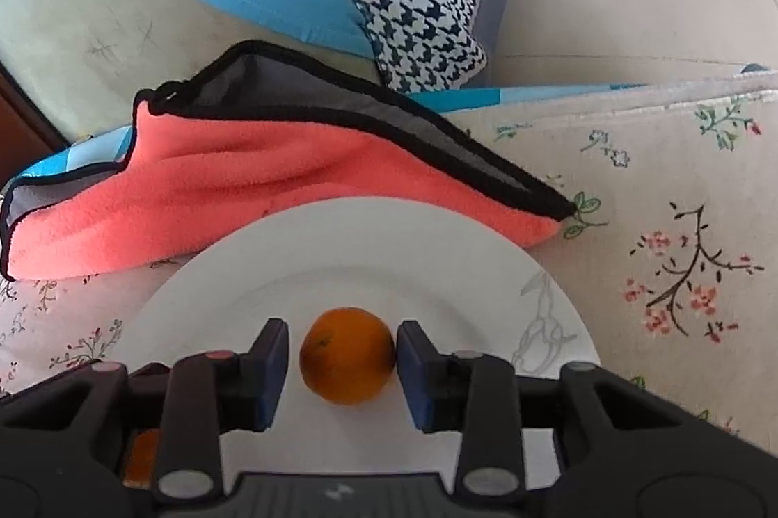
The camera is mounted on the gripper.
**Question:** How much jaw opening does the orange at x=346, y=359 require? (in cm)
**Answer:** 2.5

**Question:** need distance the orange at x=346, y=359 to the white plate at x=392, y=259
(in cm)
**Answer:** 7.1

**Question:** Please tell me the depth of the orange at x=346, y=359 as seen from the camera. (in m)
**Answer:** 0.134

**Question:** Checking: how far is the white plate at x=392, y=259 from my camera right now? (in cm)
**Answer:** 19.9

